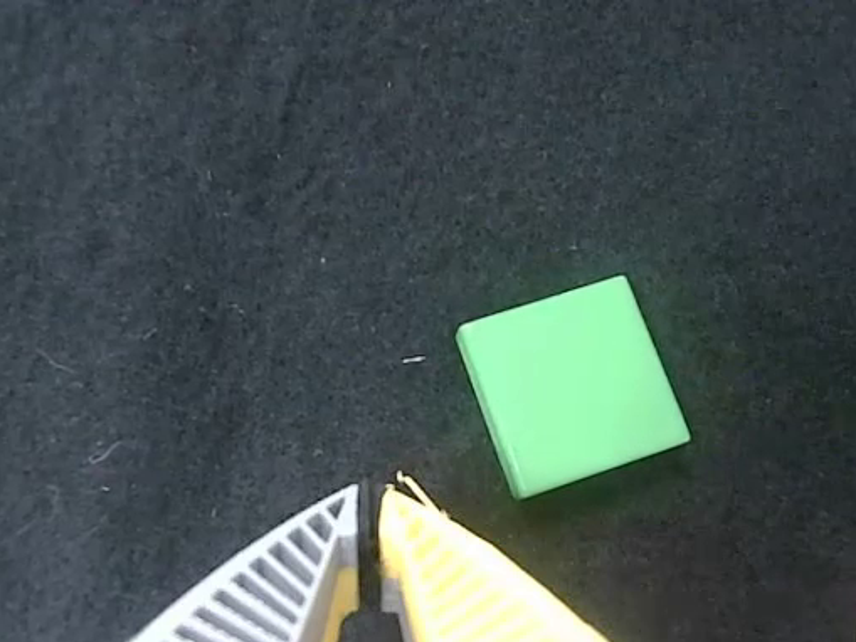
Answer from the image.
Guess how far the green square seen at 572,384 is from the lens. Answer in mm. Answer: Its depth is about 145 mm.
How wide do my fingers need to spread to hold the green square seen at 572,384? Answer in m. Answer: The green square seen at 572,384: about 0.035 m.
